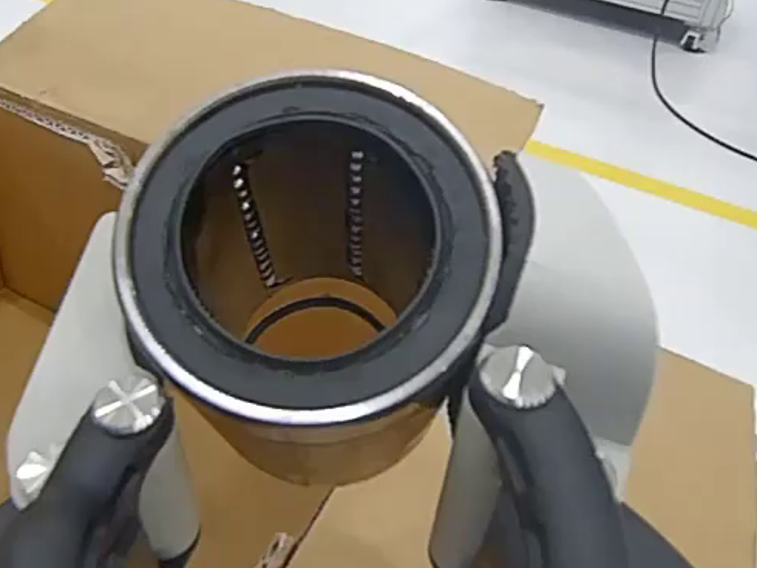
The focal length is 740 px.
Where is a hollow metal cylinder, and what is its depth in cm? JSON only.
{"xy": [309, 246], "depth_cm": 12.2}
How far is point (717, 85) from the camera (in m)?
2.602
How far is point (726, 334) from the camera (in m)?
1.491
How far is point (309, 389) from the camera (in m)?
0.082
